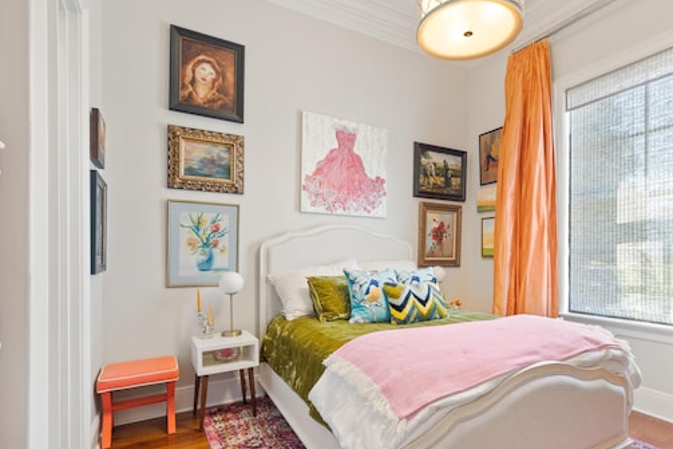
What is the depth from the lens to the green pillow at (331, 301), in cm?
244.7
